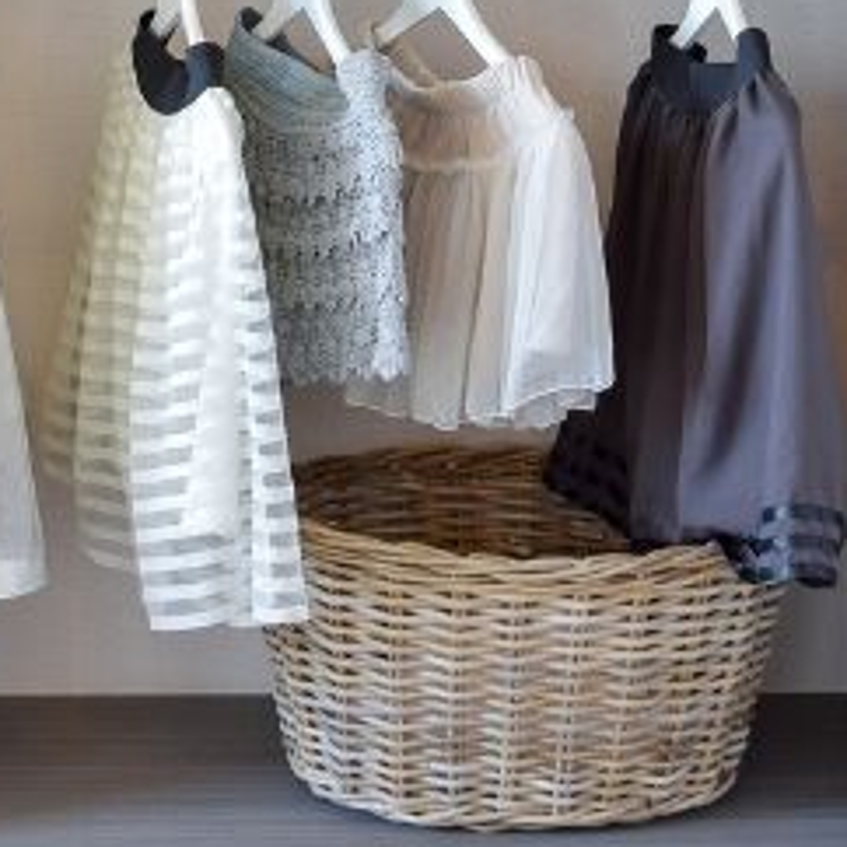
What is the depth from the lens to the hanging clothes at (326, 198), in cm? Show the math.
Edge pixels: (256, 12), (328, 386)
True size across the line of sight ≈ 35.9 cm
Apparent size = √((328 − 256)² + (386 − 12)²) = 381 px
Focal length ≈ 2530 px
Depth = focal length × true size ÷ apparent size = 2530 × 35.9 ÷ 381 = 238.4 cm
